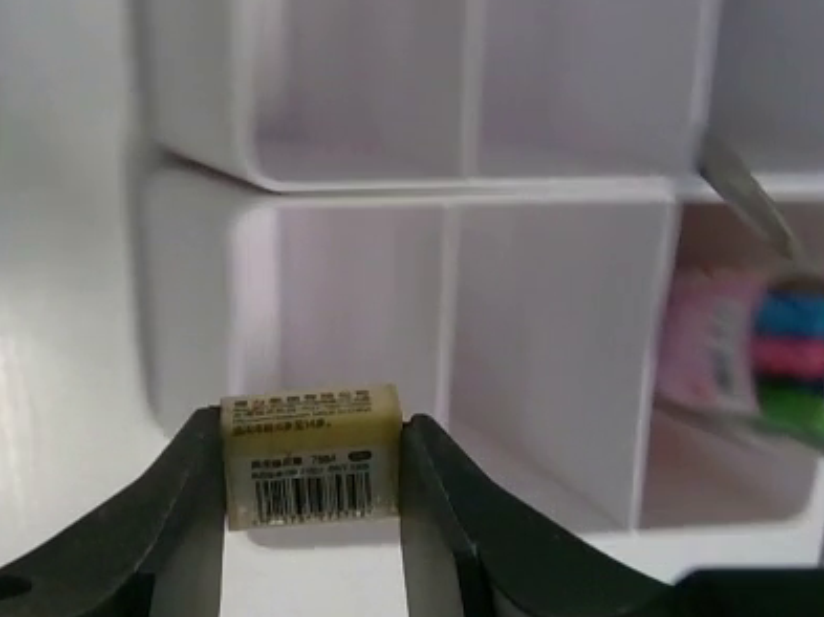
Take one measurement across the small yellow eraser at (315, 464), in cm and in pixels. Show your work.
Physical span ≈ 2.2 cm
Endpoints: (309, 392), (320, 521)
Span in pixels = √((320 − 309)² + (521 − 392)²) = 129 px
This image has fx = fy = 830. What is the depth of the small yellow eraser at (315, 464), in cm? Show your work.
Depth = focal length × physical span ÷ span in pixels = 830 × 2.2 ÷ 129 = 14.2 cm
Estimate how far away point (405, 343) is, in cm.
21.7
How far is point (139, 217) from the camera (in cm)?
24.8
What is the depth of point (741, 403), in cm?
19.3
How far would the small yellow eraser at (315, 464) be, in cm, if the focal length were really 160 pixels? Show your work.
Depth = focal length × physical span ÷ span in pixels = 160 × 2.2 ÷ 129 = 2.7 cm
